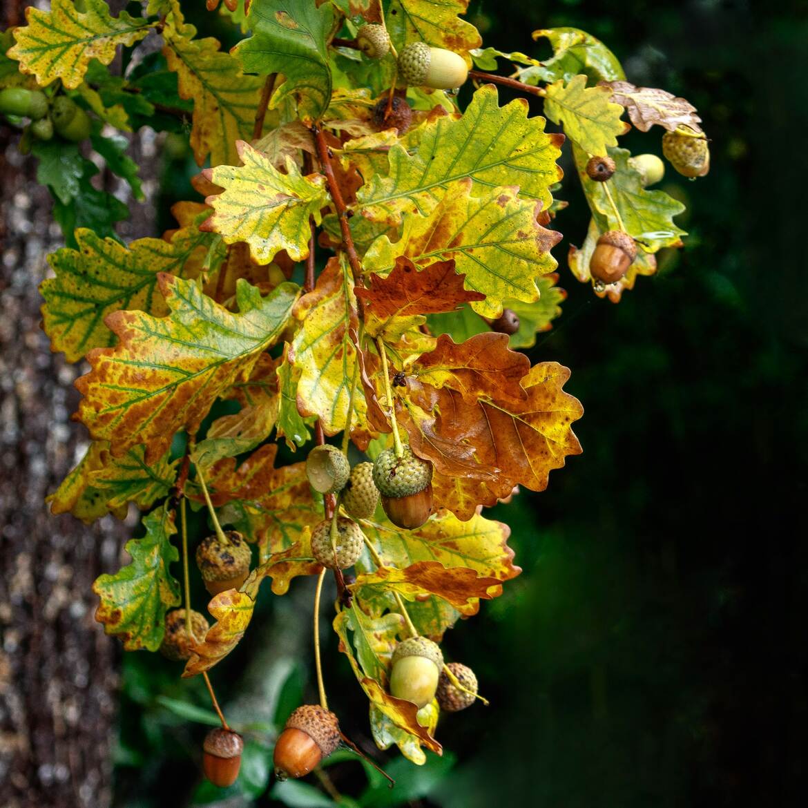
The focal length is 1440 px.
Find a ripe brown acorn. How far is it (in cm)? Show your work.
Position in the image: (305, 741)
Endpoints: (277, 777), (329, 710)
Apparent span = sqrt((329 - 277)**2 + (777 - 710)**2) = 85 px
Actual span ~ 2.6 cm
Distance = focal length * actual span / apparent span = 1440 * 2.6 / 85 = 44.0 cm
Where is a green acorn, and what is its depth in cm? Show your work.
Position in the image: (431, 67)
Endpoints: (398, 60), (468, 75)
Apparent span = sqrt((468 - 398)**2 + (75 - 60)**2) = 72 px
Actual span ~ 2.3 cm
Distance = focal length * actual span / apparent span = 1440 * 2.3 / 72 = 46.0 cm
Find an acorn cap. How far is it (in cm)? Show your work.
Position in the image: (400, 474)
Endpoints: (373, 473), (431, 474)
Apparent span = sqrt((431 - 373)**2 + (474 - 473)**2) = 58 px
Actual span ~ 1.6 cm
Distance = focal length * actual span / apparent span = 1440 * 1.6 / 58 = 39.7 cm
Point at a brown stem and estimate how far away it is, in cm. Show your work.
Position in the image: (338, 203)
Endpoints: (316, 127), (361, 285)
Apparent span = sqrt((361 - 316)**2 + (285 - 127)**2) = 164 px
Actual span ~ 5.1 cm
Distance = focal length * actual span / apparent span = 1440 * 5.1 / 164 = 44.8 cm
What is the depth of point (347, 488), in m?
0.434
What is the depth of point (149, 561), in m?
0.509
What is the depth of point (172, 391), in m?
0.438
